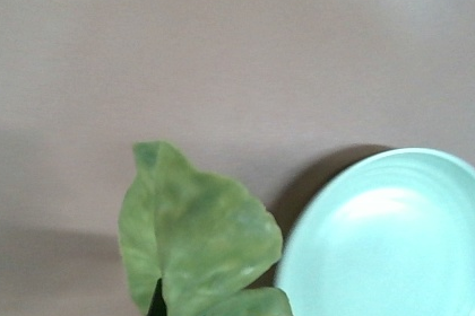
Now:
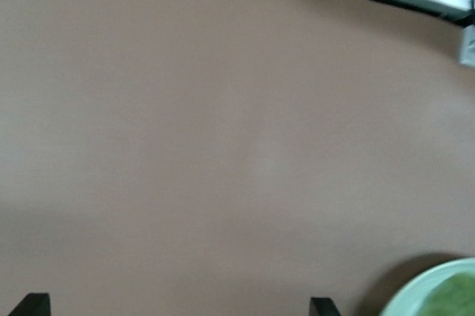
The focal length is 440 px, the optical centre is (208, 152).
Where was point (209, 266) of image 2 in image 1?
[41, 190]
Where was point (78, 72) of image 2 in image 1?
out of view
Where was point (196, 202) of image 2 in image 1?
[9, 92]
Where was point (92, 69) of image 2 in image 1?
out of view
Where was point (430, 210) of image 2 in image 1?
[350, 90]
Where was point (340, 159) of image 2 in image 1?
[231, 21]
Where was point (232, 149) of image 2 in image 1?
[63, 5]
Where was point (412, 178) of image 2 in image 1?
[327, 47]
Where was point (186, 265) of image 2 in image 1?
[2, 192]
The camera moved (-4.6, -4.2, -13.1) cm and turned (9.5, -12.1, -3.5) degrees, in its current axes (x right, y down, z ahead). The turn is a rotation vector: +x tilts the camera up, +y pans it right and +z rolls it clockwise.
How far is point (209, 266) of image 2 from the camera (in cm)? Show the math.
Same point in image 1: (41, 190)
Lens distortion: small
With the camera's turn undone = (41, 190) rotated by (-9.5, 12.1, 3.5) degrees = (134, 254)
Disparity in x = 134 - 209 = -75 px
Pixels from centre = 134 - 208 = -74 px
Depth = (focal length * move right - pixels from centre * move ahead) / disparity = (440 * (-4.6) - (-74) * (-13.1)) / (-75) = (-2024 - 969.4) / (-75) = -2993.4 / (-75) = 39.9 cm
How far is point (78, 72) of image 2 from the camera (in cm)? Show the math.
Same point in image 1: out of view, so can't triangulate
Estimated depth ~ 40.3 cm
